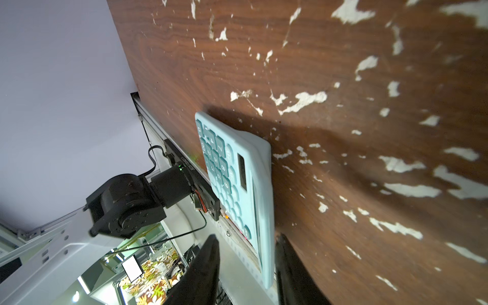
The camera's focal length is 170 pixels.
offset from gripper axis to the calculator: Left by 1 cm, then up by 3 cm
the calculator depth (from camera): 13 cm
